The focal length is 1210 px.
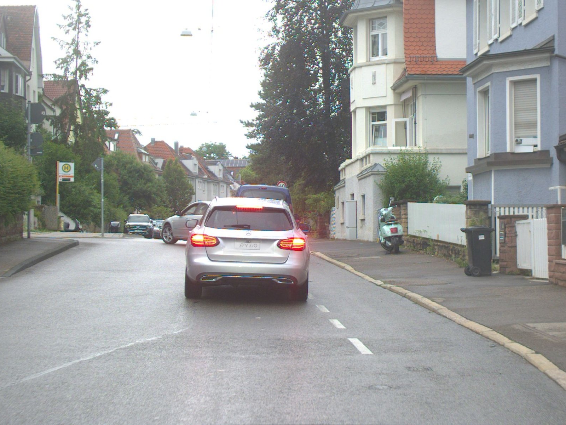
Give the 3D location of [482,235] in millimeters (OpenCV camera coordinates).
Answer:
(3679, 417, 22279)

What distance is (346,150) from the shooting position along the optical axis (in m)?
52.0

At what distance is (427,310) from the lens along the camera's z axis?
16485 millimetres

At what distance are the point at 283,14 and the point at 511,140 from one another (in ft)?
88.9

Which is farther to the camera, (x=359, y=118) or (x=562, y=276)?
(x=359, y=118)

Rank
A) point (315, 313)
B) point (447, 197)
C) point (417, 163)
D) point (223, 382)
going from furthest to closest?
point (417, 163), point (447, 197), point (315, 313), point (223, 382)

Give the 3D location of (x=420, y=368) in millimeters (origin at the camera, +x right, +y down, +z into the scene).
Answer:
(1216, 1371, 10755)

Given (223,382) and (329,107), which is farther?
(329,107)

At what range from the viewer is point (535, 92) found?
26943mm

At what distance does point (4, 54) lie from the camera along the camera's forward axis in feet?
258

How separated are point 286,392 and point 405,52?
1375 inches

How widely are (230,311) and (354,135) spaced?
37607 mm

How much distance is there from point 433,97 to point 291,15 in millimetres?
14026

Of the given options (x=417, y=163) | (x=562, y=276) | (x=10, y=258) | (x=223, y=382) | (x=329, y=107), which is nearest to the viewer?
(x=223, y=382)

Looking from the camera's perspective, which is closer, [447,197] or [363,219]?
[447,197]

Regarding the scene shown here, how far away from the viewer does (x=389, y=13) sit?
43.9 meters

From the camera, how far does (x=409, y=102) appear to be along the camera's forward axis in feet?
142

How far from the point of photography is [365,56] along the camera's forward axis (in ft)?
150

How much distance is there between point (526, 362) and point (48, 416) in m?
4.91

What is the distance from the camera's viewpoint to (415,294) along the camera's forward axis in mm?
18681

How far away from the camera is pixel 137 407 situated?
28.6 feet

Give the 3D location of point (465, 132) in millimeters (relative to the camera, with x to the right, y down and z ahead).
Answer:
(6130, -2651, 40679)

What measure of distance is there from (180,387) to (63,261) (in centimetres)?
1671
